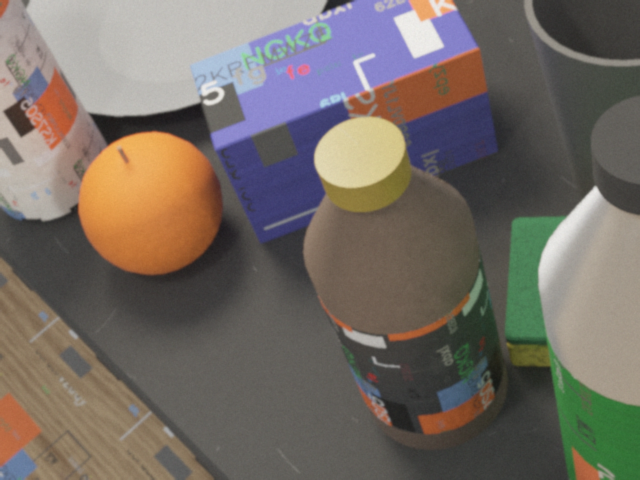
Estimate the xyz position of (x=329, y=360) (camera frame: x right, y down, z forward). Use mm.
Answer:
(4, 55, 504)

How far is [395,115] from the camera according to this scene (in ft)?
1.68

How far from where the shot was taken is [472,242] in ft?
1.27

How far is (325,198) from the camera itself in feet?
1.26

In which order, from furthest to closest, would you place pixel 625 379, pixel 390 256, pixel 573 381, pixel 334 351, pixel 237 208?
pixel 237 208
pixel 334 351
pixel 390 256
pixel 573 381
pixel 625 379

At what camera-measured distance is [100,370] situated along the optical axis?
1479 mm

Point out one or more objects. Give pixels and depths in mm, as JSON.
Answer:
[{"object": "bottle", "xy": [404, 289], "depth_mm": 377}]

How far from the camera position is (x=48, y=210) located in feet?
1.92

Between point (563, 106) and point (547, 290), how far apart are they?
0.16 m

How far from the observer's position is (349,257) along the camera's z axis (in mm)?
377

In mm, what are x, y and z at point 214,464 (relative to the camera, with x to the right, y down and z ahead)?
(-46, 99, 487)

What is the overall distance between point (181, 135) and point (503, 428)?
0.26 metres

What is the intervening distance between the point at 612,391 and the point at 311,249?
120 mm

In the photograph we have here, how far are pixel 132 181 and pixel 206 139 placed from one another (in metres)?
0.10

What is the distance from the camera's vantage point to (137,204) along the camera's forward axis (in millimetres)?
510

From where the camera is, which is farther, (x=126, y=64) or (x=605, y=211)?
(x=126, y=64)

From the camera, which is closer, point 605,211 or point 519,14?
point 605,211

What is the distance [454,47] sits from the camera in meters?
0.50
